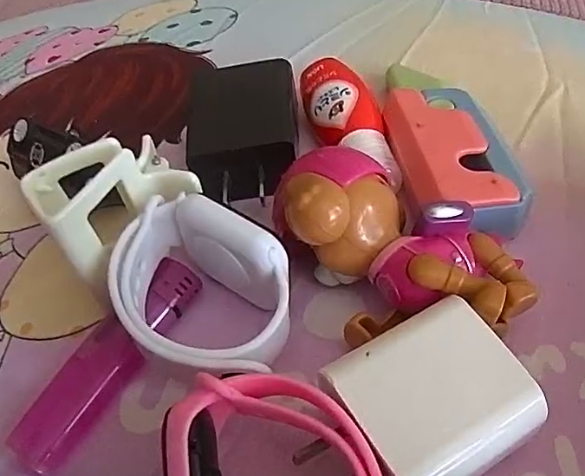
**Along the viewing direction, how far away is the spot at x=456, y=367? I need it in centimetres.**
Somewhere near 11.9 centimetres.

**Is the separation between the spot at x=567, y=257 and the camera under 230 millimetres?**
Yes.

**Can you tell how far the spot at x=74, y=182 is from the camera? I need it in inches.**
I'd say 6.2 inches.

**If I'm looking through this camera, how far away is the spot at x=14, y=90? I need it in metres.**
Roughly 0.289 metres from the viewpoint.

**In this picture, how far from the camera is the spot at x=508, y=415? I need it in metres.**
Around 0.109 metres.

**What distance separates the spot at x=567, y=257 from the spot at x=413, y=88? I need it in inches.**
Roughly 3.6 inches in a straight line.

